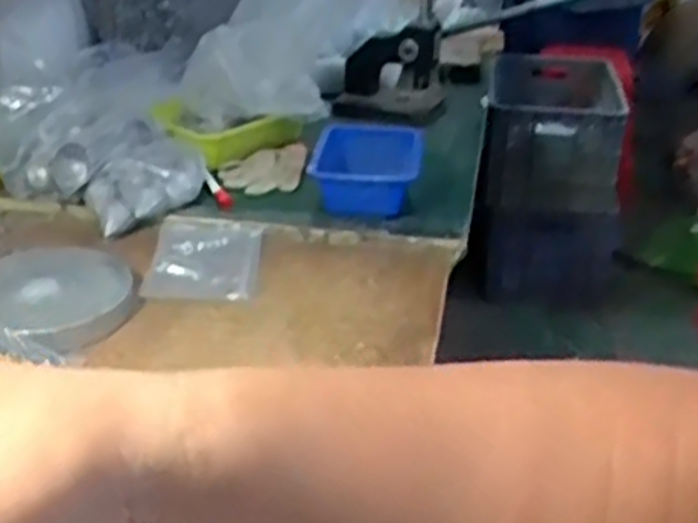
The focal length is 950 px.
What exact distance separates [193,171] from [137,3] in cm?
55.2

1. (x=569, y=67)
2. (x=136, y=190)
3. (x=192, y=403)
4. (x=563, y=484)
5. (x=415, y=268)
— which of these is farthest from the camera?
(x=569, y=67)

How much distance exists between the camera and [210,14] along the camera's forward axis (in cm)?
180.6

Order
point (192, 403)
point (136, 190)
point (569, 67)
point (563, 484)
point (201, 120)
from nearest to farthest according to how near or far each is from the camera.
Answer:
1. point (192, 403)
2. point (563, 484)
3. point (136, 190)
4. point (201, 120)
5. point (569, 67)

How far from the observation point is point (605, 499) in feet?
0.932

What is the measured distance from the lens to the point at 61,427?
0.235m

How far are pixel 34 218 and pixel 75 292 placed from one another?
0.884ft

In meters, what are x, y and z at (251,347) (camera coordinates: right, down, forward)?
(-0.115, 0.102, 1.123)

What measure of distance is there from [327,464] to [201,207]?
1.114 m

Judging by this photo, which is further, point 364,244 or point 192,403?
point 364,244

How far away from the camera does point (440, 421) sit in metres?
0.289

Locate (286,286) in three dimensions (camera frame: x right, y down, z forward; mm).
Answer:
(-80, 32, 1218)

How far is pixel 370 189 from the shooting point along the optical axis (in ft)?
4.380

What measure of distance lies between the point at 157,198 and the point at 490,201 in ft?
3.795

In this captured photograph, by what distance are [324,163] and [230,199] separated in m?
0.188

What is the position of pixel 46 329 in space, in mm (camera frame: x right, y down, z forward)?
(-350, 78, 1088)

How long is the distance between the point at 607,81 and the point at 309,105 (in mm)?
944

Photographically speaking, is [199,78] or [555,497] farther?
[199,78]

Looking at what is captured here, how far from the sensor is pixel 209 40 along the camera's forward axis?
1.361 metres

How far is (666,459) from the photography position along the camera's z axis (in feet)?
0.945

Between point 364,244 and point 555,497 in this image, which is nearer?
point 555,497

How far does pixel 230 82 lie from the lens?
138.9 centimetres

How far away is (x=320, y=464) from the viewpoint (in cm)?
26.8
